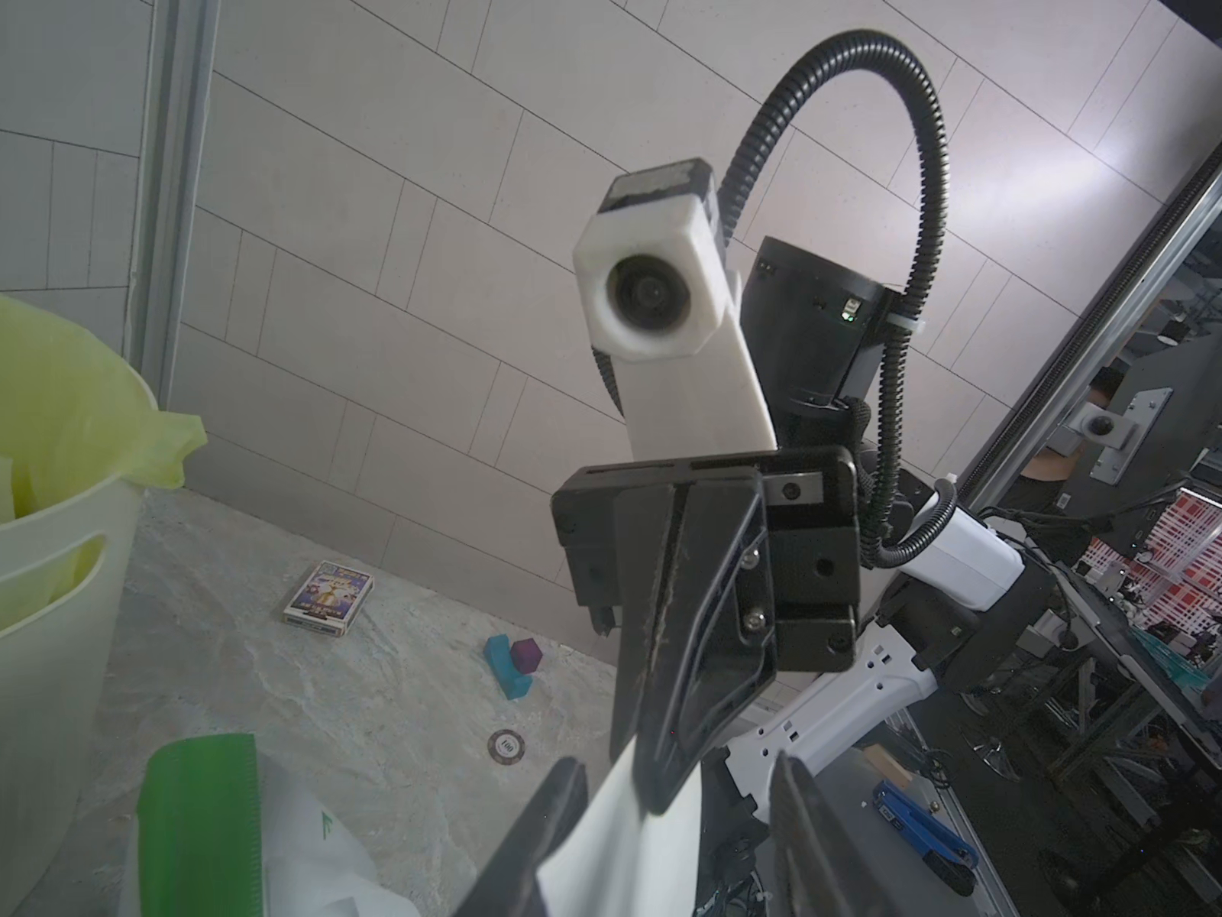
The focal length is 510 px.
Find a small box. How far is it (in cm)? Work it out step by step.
Pixel: (322, 609)
Edge pixels: (310, 629), (344, 567)
Size in pixels = √((344 - 310)² + (629 - 567)²) = 71 px
Actual size ≈ 8.2 cm
Distance = focal length × actual size / size in pixels = 510 × 8.2 / 71 = 58.9 cm
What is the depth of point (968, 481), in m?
0.69
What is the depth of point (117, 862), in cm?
34.6
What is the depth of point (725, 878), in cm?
49.3
